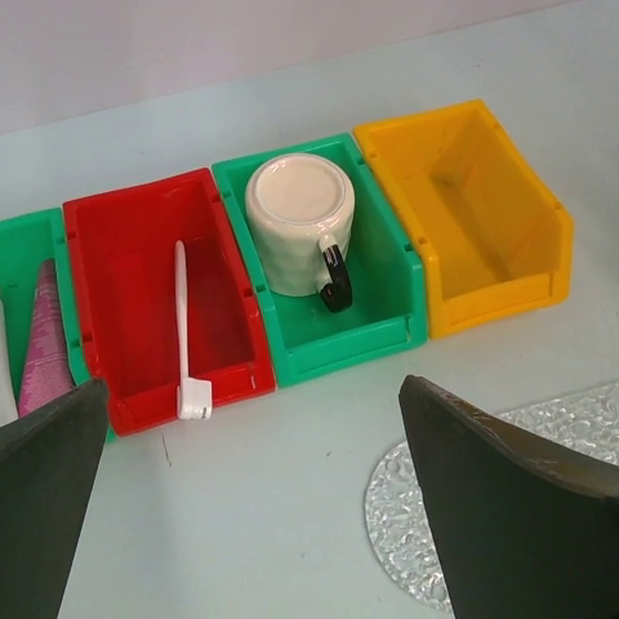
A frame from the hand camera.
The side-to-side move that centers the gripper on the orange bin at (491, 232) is 21.2 centimeters right.
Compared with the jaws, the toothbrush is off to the left.
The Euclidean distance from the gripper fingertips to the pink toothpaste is 27.1 centimeters.
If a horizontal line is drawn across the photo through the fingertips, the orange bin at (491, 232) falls above it.
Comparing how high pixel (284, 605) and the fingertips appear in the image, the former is lower.
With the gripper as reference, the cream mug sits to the right.
